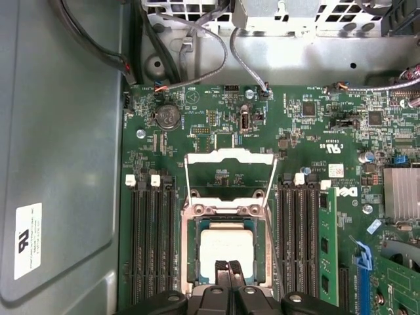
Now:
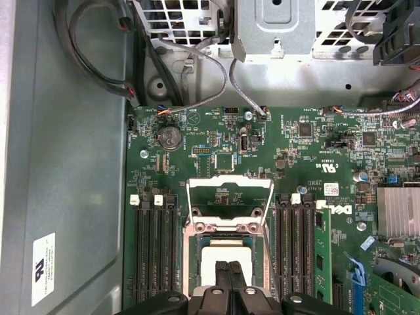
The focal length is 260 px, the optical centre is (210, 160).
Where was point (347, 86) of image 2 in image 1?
[352, 65]
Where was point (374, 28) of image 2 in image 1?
[381, 1]
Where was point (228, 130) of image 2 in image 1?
[228, 109]
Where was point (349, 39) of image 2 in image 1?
[354, 15]
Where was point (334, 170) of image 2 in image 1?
[339, 151]
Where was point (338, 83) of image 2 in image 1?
[343, 61]
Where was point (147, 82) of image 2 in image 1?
[144, 61]
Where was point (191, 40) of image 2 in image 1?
[189, 15]
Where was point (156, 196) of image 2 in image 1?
[153, 176]
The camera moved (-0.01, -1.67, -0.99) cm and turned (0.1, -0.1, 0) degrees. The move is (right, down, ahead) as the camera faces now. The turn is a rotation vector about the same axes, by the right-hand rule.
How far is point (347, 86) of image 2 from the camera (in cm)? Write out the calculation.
In image 1: (352, 65)
Lens distortion: small
Without the rotation = (352, 65) rotated by (-0.1, 0.1, 0) degrees = (352, 65)
Shift in y = 65 − 86 = -21 px
Pixels from centre = 65 − 160 = -95 px
Depth = (focal length × move down − pixels from centre × move ahead) ÷ shift = (260 × (-1.67) − (-95) × (-0.99)) ÷ (-21) = (-434.2 − 94.05) ÷ (-21) = -528.25 ÷ (-21) = 25.2 cm
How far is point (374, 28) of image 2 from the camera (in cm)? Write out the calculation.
In image 1: (381, 1)
Lens distortion: small
Without the rotation = (381, 1) rotated by (-0.1, 0.1, 0) degrees = (381, 1)
Shift in y = 1 − 28 = -27 px
Pixels from centre = 1 − 160 = -159 px
Depth = (focal length × move down − pixels from centre × move ahead) ÷ shift = (260 × (-1.67) − (-159) × (-0.99)) ÷ (-27) = (-434.2 − 157.41) ÷ (-27) = -591.61 ÷ (-27) = 21.9 cm
